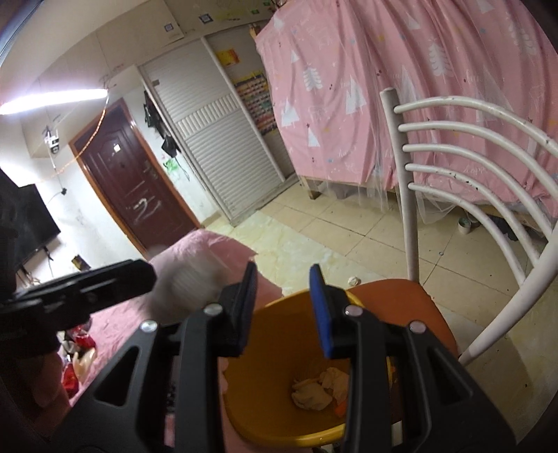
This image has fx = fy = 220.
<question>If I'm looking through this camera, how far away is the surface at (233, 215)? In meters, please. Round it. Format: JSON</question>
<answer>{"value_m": 2.22}</answer>
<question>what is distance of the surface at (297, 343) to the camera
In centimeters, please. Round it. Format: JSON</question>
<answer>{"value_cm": 35}</answer>
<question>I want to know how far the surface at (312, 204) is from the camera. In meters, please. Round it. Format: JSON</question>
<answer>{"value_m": 1.88}</answer>
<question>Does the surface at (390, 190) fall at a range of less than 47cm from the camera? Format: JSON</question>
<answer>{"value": false}</answer>
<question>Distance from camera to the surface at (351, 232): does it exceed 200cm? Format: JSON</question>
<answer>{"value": false}</answer>
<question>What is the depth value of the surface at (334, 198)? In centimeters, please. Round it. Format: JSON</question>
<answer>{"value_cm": 176}</answer>
